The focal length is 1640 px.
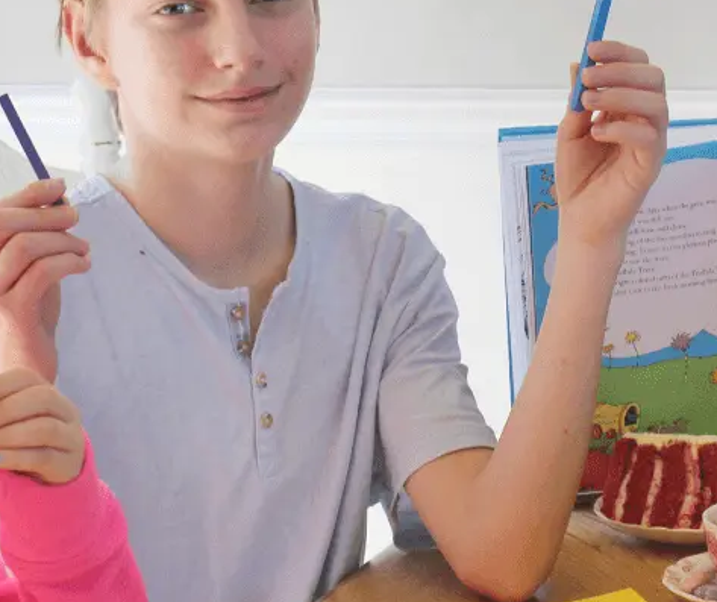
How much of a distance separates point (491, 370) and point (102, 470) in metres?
1.41

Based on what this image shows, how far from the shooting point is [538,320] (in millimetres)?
1393

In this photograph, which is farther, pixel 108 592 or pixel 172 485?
pixel 172 485

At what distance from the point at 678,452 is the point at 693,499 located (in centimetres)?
6

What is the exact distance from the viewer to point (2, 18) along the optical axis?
2.65 meters

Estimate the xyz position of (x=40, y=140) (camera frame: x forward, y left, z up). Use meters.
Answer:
(2.68, 0.52, 0.26)

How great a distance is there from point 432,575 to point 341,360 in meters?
0.22

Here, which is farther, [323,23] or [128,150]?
[323,23]

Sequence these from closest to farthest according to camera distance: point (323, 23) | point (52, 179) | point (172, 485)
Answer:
point (52, 179)
point (172, 485)
point (323, 23)

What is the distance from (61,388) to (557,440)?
0.39 meters

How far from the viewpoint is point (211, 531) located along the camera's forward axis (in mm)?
1299

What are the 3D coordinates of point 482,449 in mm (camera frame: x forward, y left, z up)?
(1283, -97, -116)

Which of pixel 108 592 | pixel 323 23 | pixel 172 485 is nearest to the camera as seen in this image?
pixel 108 592

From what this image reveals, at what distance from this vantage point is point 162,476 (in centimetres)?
129

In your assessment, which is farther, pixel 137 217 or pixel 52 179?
pixel 137 217

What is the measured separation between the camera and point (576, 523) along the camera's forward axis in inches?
52.1

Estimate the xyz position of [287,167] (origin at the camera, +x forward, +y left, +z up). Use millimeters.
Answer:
(2673, 116, 216)

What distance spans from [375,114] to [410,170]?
0.11 m

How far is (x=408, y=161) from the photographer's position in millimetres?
2588

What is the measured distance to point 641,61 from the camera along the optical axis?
1227 millimetres

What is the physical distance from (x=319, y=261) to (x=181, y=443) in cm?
20

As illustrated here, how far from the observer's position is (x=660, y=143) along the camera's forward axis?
1217 millimetres

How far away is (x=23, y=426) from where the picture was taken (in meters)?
0.87
